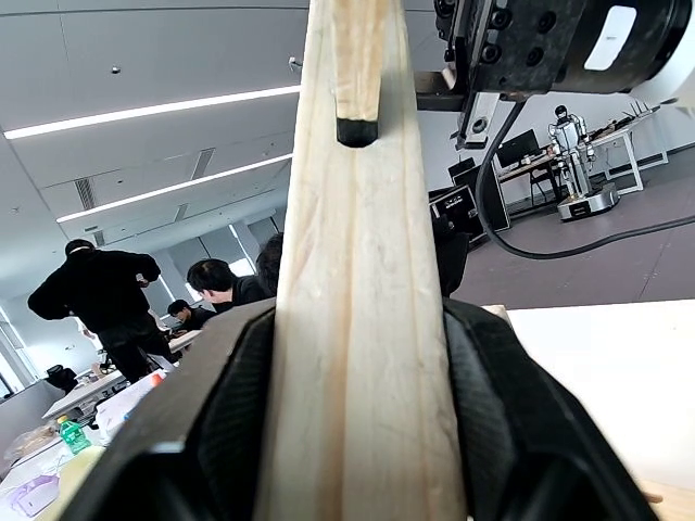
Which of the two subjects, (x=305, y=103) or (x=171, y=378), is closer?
(x=171, y=378)

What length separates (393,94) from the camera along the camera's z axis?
0.11 m

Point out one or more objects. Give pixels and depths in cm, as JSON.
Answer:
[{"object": "leg", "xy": [364, 327], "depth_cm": 7.6}]

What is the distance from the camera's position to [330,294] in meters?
0.08

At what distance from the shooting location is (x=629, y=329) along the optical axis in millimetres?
487

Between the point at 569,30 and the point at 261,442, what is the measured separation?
16.2 cm

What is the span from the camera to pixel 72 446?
1133 mm

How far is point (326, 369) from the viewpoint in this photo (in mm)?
72

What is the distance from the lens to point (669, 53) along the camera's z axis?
129 millimetres

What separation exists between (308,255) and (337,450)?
0.149 feet

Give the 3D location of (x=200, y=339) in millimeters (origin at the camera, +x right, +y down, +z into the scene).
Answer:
(-32, 11, 69)

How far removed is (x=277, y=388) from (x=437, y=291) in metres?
0.04

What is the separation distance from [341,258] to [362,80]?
47 mm

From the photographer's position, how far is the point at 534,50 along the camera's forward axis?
0.12m

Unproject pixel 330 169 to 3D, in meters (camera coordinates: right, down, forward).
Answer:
(-0.007, -0.033, 0.095)

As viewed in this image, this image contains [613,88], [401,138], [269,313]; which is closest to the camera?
[269,313]

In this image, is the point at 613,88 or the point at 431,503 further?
the point at 613,88

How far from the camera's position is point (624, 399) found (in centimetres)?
38.0
